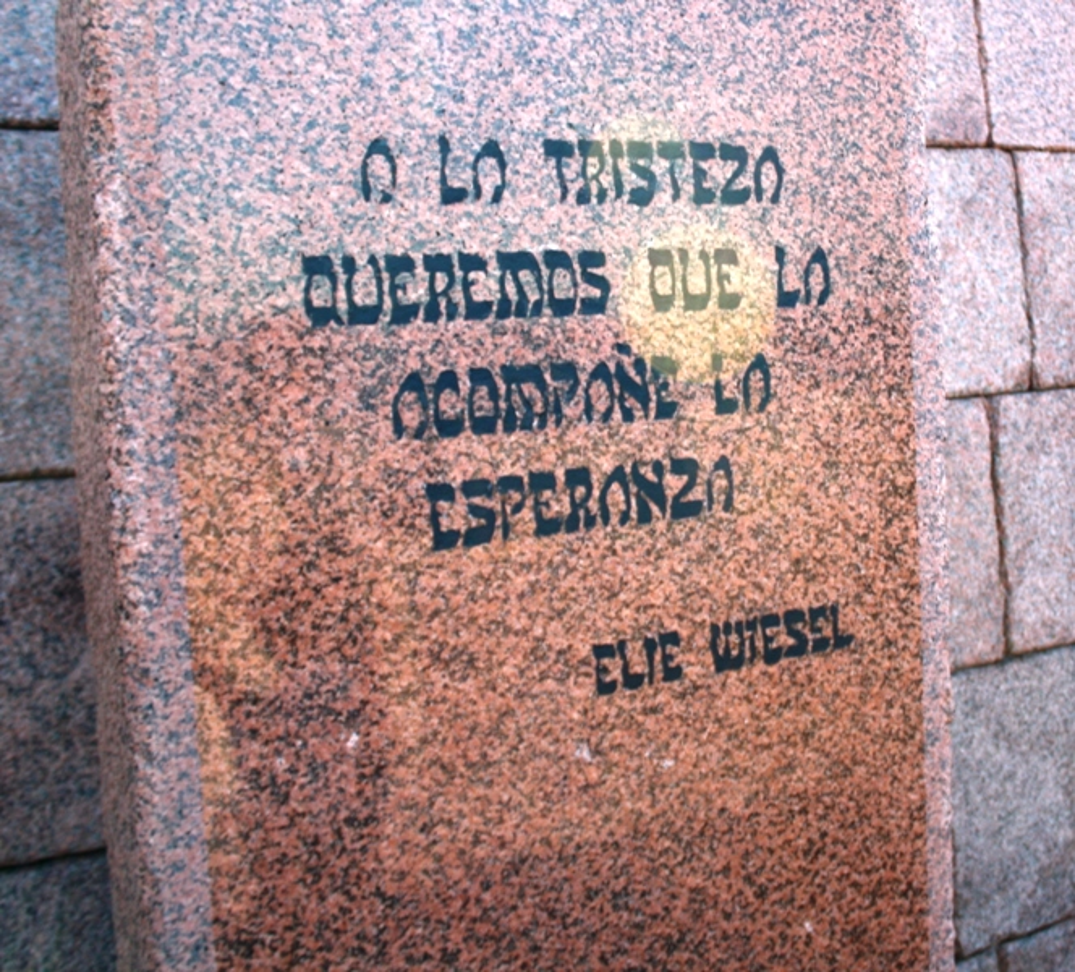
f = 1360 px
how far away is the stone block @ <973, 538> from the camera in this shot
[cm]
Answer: roughly 128.9 cm
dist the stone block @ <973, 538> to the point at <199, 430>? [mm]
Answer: roughly 761 mm
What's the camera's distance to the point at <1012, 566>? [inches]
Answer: roughly 51.4 in
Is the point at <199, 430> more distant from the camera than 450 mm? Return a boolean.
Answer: true
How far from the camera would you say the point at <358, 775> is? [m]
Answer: roughly 0.900 m
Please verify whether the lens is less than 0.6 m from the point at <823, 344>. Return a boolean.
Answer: false
